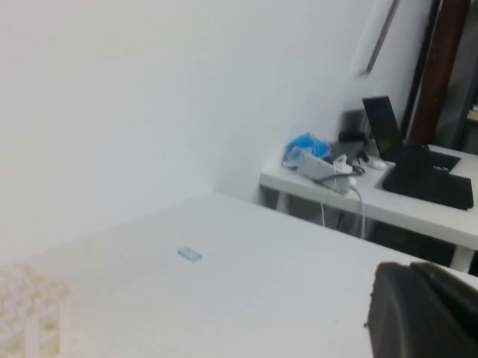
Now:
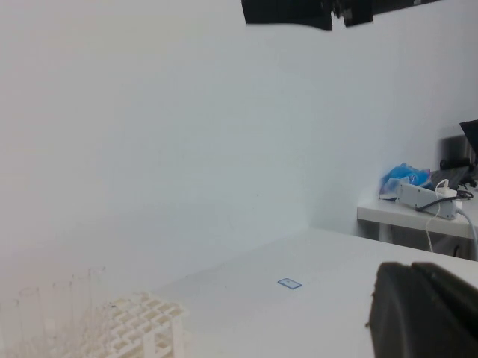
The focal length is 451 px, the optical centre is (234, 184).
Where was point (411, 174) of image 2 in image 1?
[313, 146]
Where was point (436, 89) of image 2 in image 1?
[347, 64]
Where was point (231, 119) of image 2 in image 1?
[143, 72]
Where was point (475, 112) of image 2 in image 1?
[376, 90]
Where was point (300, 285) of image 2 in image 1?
[200, 256]
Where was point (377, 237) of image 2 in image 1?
[276, 204]
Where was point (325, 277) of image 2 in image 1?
[224, 247]
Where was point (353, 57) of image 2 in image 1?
[276, 20]
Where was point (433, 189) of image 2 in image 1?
[331, 163]
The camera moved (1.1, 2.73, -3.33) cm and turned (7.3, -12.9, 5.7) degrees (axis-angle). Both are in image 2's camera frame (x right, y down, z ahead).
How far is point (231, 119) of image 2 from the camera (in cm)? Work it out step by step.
In image 1: (143, 72)
Lens distortion: small
Without the rotation = (143, 72) rotated by (-7.3, 12.9, -5.7) degrees = (239, 137)
Disparity in y = 137 - 119 = 18 px
Pixels from centre = 137 - 184 = -47 px
Depth = (focal length · move down - pixels from centre · move ahead) / disparity = (451 · 2.73 - (-47) · (-3.33)) / 18 = (1231.23 - 156.51) / 18 = 1074.72 / 18 = 59.7 cm
